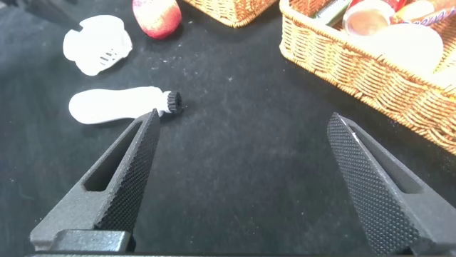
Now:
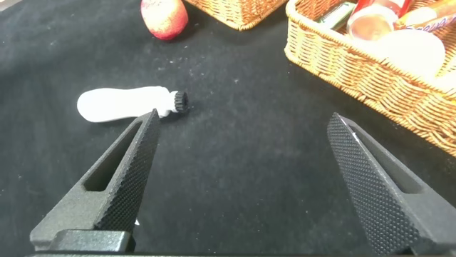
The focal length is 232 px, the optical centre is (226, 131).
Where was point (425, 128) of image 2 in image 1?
[422, 126]
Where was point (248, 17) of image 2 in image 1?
[242, 14]
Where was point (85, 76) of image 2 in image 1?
[78, 77]
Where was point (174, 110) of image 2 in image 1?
[168, 110]
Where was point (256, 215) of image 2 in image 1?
[251, 217]
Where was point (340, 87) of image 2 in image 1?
[337, 84]
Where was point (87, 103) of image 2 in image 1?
[79, 105]
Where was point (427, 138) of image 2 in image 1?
[425, 136]
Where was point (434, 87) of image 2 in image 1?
[431, 83]
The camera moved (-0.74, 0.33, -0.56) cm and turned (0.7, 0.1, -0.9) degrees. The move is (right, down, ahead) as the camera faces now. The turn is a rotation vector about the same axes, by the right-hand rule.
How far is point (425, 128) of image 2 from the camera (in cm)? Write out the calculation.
Match in image 1: (422, 126)
Lens distortion: small
With the camera's turn undone = (422, 126) rotated by (-0.7, -0.1, 0.9) degrees = (421, 132)
Shift in x = 421 − 425 = -4 px, too small to triangulate
Depth ≈ 22.7 cm
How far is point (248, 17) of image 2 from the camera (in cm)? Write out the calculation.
Match in image 1: (242, 14)
Lens distortion: small
With the camera's turn undone = (242, 14) rotated by (-0.7, -0.1, 0.9) degrees = (243, 18)
Shift in x = 243 − 248 = -5 px, too small to triangulate
Depth ≈ 35.7 cm
